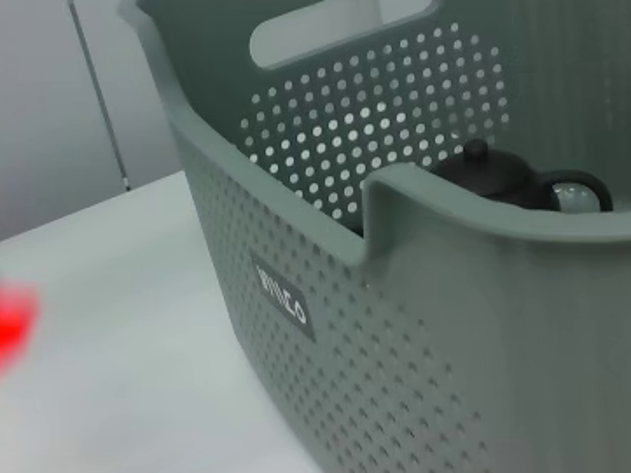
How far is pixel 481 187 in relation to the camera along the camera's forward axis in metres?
0.553

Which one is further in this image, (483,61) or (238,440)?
(483,61)

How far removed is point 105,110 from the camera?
2.783 feet

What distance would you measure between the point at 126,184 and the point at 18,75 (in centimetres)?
12.8

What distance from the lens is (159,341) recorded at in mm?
592

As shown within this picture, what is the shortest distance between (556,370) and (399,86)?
36.3 centimetres

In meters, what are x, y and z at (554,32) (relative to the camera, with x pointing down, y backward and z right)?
(-0.116, -0.607, 0.135)

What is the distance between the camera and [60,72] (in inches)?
32.41

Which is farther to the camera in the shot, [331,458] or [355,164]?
[355,164]

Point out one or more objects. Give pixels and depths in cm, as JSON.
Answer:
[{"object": "bin", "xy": [469, 327], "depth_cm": 27.5}]

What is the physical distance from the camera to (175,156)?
884 mm

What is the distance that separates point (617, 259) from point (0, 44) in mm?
665

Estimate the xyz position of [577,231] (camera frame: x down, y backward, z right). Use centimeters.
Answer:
(-0.1, -22.6, 5.5)

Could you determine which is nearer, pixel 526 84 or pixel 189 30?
pixel 189 30

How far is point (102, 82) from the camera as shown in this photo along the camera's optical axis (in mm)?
837

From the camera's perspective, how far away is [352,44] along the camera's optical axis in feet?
1.902

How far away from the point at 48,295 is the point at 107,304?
0.051 meters

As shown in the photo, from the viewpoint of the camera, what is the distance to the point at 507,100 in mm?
628
